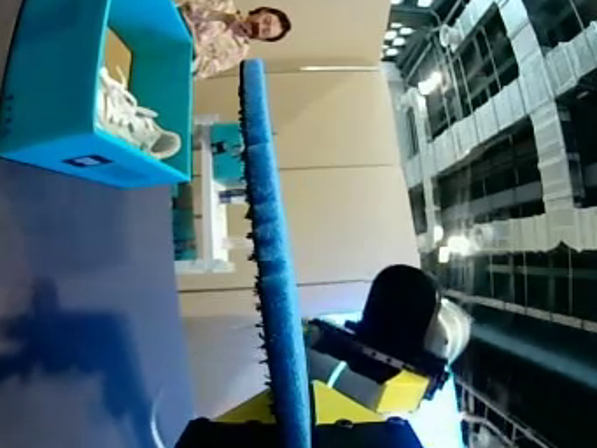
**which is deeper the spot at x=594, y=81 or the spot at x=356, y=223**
the spot at x=594, y=81

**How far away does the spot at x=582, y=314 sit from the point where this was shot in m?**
about 3.6 meters

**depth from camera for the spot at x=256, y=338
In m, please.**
about 2.1 meters

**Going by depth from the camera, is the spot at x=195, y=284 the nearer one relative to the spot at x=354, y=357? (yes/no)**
no

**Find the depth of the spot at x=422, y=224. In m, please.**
about 7.0 meters

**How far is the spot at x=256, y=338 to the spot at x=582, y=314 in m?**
about 4.2 meters

